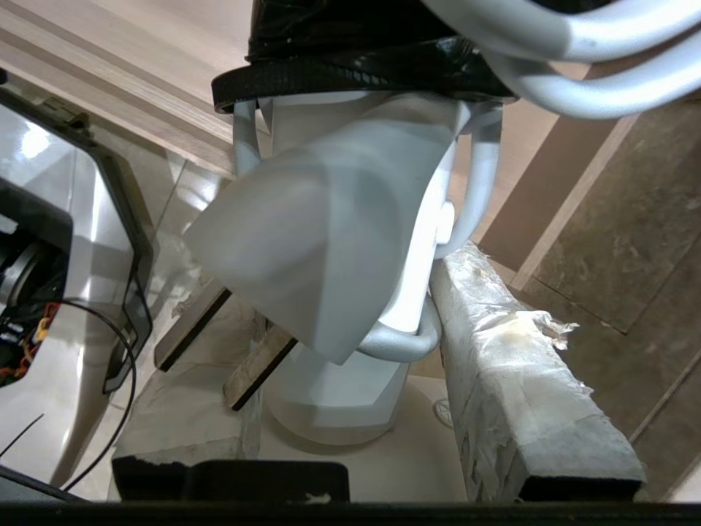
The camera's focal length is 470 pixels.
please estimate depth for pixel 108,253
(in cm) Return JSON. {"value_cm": 63.1}
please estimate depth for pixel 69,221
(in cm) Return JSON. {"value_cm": 60.6}
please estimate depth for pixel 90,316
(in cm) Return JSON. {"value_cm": 67.0}
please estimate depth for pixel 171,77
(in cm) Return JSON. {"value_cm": 54.2}
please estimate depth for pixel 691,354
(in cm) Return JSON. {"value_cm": 47.4}
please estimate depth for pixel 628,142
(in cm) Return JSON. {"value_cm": 65.9}
